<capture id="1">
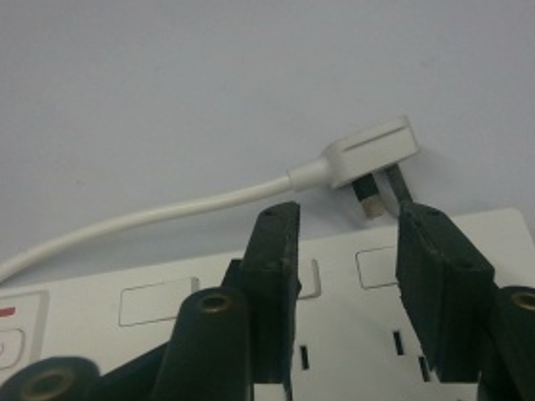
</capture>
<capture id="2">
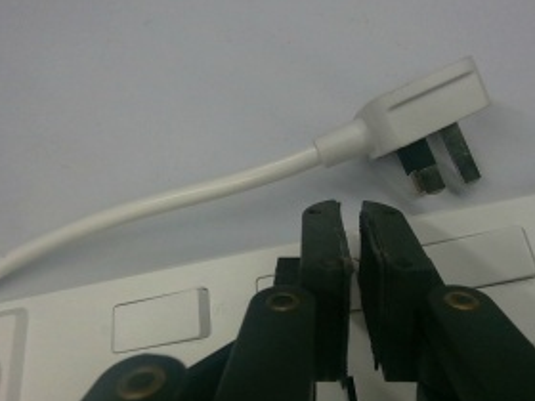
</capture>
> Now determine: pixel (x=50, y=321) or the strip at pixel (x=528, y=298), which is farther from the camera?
Pixel (x=50, y=321).
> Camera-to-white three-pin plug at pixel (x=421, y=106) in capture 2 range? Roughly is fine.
11 centimeters.
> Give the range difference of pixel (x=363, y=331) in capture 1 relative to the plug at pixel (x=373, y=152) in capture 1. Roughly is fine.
-2 centimeters.
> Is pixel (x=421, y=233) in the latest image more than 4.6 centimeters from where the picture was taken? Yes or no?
Yes.
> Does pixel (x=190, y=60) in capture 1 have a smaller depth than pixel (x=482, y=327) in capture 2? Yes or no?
No.
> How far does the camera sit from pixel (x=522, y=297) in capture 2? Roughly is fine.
10 centimeters.
